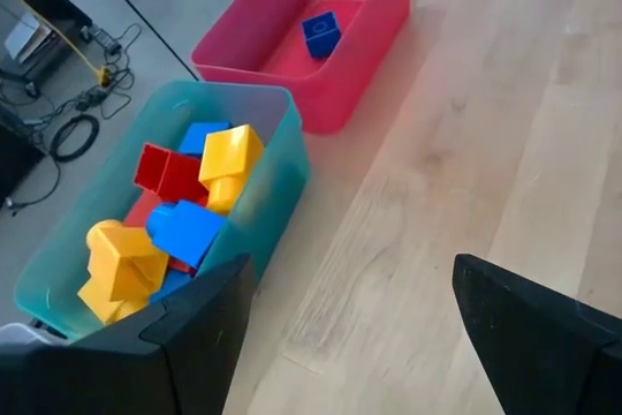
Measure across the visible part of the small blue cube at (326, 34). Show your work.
True size ≈ 3.1 cm
Opposite edges: (306, 41), (339, 30)
Size in the image = √((339 − 306)² + (41 − 30)²) = 35 px
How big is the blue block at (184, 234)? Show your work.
True size ≈ 3.1 cm
Opposite edges: (172, 256), (201, 207)
Size in the image = √((201 − 172)² + (256 − 207)²) = 57 px
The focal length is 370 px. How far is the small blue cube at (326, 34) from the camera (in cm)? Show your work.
Depth = focal length × true size ÷ size in the image = 370 × 3.1 ÷ 35 = 32.8 cm
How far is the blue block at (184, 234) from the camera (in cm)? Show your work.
Depth = focal length × true size ÷ size in the image = 370 × 3.1 ÷ 57 = 20.1 cm
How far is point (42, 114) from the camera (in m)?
2.133
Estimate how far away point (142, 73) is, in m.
2.026
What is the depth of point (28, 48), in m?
2.326
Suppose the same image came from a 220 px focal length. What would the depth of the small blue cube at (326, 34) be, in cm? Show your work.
Depth = focal length × true size ÷ size in the image = 220 × 3.1 ÷ 35 = 19.5 cm
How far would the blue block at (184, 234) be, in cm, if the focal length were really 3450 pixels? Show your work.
Depth = focal length × true size ÷ size in the image = 3450 × 3.1 ÷ 57 = 187.6 cm
